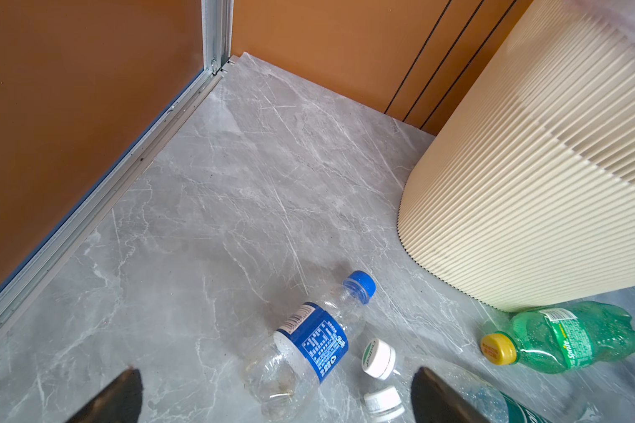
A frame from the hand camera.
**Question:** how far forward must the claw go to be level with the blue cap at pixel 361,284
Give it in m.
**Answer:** about 0.172 m

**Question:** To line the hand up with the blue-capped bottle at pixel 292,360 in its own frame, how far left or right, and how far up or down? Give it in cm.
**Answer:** right by 1.4 cm and down by 11.5 cm

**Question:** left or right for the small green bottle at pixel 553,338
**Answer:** right

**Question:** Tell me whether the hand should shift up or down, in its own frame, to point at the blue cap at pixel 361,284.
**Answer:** down

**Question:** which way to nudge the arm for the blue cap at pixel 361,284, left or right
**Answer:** right

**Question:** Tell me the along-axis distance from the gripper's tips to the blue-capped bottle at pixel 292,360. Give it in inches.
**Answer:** about 4.1 in

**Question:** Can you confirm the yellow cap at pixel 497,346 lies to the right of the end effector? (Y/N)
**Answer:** Y

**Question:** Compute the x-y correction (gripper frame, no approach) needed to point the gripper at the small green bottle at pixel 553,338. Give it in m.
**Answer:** right by 0.296 m and down by 0.147 m

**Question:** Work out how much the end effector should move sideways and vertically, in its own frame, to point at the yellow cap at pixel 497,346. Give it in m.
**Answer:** right by 0.241 m and down by 0.159 m

